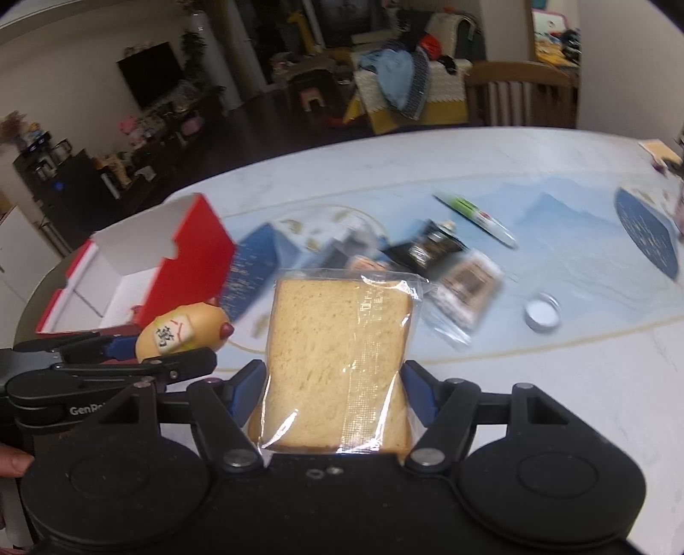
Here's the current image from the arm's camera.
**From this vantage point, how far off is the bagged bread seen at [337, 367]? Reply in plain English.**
The distance from the camera to the bagged bread seen at [337, 367] comes out to 0.140 meters.

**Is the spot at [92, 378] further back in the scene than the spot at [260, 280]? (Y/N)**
N

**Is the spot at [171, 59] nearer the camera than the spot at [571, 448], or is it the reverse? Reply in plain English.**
In the depth comparison of the spot at [171, 59] and the spot at [571, 448], the closer one is the spot at [571, 448].

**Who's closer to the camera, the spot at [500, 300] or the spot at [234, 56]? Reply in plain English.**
Weighing the spot at [500, 300] against the spot at [234, 56] for camera distance, the nearer is the spot at [500, 300].

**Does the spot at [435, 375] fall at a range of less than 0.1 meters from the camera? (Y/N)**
N

